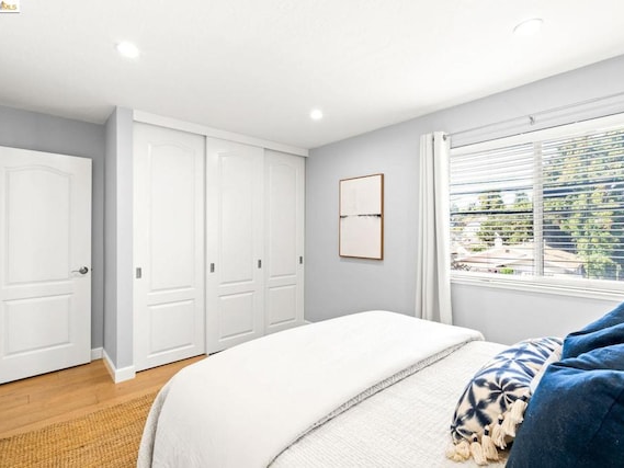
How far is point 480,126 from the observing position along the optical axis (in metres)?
2.74

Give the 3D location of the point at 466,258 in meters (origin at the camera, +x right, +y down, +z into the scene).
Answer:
(1.35, 0.21, 2.89)

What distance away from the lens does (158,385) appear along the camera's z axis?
2.90 meters

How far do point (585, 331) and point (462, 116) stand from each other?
6.95ft

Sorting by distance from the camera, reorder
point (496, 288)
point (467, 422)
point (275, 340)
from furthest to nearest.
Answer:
point (496, 288) → point (275, 340) → point (467, 422)

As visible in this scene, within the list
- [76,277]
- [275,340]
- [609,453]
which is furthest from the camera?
[76,277]

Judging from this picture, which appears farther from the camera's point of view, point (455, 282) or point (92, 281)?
point (92, 281)

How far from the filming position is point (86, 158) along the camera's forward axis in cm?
339

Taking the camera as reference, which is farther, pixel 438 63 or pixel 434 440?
pixel 438 63

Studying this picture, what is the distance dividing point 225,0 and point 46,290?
10.1 feet

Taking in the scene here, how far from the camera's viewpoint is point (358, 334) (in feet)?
6.39

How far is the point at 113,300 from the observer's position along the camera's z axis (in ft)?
10.0

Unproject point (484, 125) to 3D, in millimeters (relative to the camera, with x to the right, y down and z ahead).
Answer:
(1413, -890, 2715)

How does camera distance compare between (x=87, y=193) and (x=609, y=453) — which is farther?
(x=87, y=193)

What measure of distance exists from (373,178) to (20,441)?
3484 millimetres

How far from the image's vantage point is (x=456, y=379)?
4.83 feet

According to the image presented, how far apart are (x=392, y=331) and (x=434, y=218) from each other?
52.3 inches

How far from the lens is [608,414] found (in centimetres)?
67

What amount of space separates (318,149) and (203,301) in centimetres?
233

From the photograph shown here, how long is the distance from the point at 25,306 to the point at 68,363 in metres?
0.68

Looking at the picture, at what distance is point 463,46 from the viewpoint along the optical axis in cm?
200

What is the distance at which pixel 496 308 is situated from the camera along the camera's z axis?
8.70 feet

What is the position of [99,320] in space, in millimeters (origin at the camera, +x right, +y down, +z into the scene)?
(-2236, 912, 3504)
